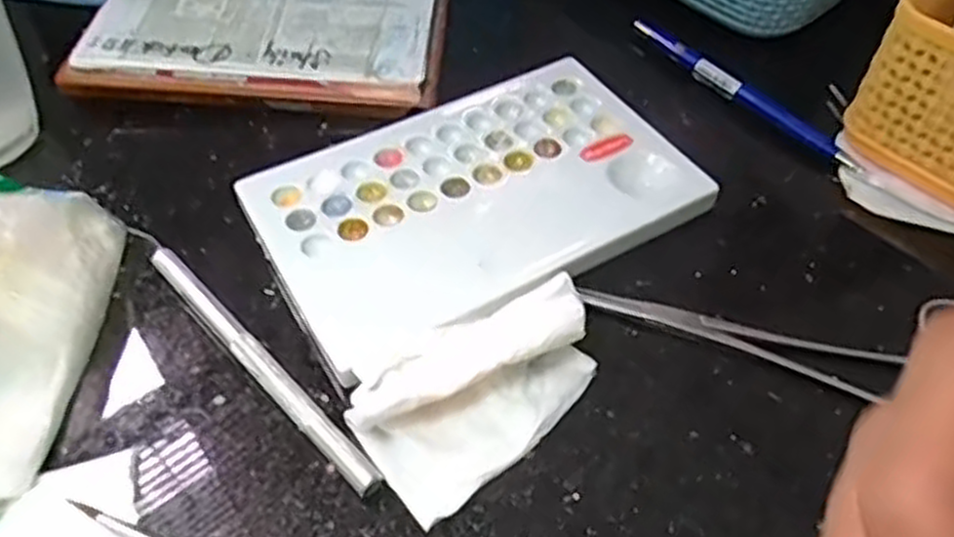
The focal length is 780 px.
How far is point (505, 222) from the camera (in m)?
0.284
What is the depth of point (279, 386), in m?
0.239
